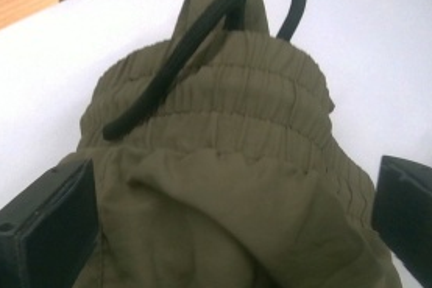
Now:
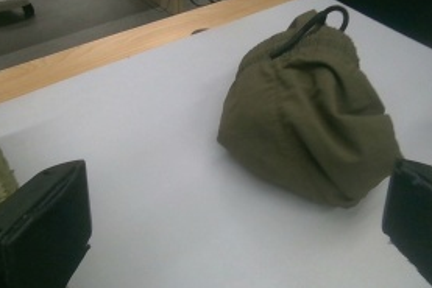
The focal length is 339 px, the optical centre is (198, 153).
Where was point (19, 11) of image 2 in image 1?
out of view
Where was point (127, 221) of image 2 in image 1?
out of view
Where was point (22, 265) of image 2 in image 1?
on the gripper
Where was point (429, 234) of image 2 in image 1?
on the gripper
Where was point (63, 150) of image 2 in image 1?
out of view
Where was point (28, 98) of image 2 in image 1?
out of view
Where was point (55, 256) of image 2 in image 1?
on the gripper
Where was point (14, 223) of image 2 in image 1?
on the gripper
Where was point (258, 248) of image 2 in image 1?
out of view
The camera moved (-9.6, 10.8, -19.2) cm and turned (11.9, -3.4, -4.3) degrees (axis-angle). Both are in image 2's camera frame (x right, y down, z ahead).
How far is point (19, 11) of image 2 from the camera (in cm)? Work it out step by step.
Match in image 1: out of view, so can't triangulate
Estimated depth ≈ 172.0 cm
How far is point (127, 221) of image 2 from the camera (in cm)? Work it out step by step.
Match in image 1: out of view, so can't triangulate
Estimated depth ≈ 29.7 cm
